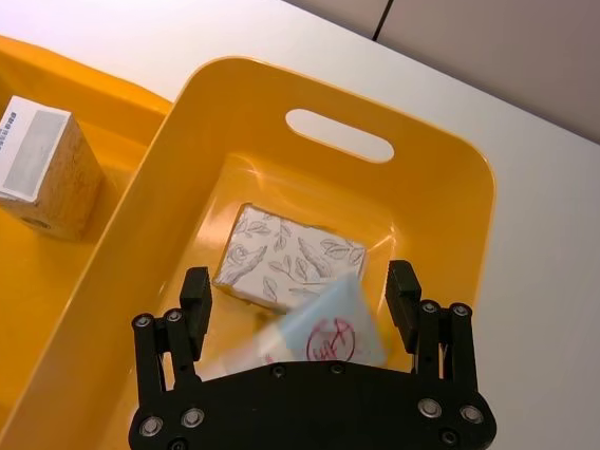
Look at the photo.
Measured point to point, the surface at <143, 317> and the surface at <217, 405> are 0.059 m apart.
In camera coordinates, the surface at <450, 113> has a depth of 0.395 m.
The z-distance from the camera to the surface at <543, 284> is 0.369 m.
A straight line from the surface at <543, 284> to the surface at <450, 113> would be 0.176 m long.
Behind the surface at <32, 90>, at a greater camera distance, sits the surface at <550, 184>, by 0.072 m.
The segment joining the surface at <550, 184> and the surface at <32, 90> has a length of 0.458 m.
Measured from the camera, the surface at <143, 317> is 0.152 m away.
